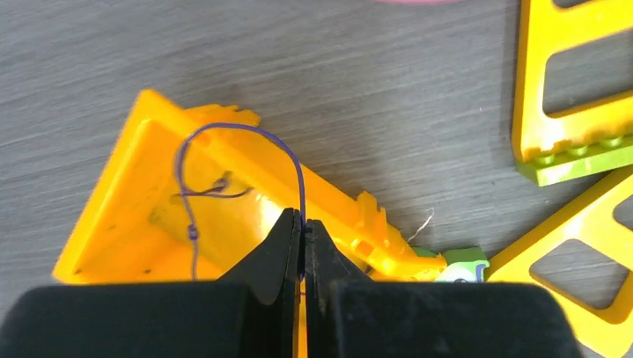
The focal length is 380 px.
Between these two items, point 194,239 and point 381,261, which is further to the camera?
point 194,239

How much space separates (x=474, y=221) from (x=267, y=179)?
0.14 meters

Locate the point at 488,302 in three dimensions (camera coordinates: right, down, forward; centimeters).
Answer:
(1.5, 1.1, 3.4)

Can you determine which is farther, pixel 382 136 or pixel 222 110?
pixel 382 136

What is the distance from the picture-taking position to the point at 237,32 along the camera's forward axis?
230mm

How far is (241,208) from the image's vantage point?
0.26 meters

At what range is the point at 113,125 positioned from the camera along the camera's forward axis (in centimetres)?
25.7

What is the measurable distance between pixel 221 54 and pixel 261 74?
2.8 centimetres

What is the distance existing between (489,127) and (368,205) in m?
0.09

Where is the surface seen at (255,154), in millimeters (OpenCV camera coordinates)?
(-30, -12, 185)

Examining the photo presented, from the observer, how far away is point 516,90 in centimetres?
21.1

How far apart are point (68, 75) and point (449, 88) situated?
248 millimetres

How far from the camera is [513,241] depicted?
240mm

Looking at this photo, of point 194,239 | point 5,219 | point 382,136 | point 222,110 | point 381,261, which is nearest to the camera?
point 381,261

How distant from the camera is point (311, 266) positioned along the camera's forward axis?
91 mm

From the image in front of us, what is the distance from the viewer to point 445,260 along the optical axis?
225 millimetres

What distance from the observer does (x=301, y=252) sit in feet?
0.35

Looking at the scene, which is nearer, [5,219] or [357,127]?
[357,127]

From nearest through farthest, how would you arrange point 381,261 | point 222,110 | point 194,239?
point 381,261, point 222,110, point 194,239

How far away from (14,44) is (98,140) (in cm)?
8.3

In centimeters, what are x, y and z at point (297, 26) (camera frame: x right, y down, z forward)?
(-1.1, -9.0, 22.4)

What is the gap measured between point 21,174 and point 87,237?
0.467 feet

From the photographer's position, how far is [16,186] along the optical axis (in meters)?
0.28
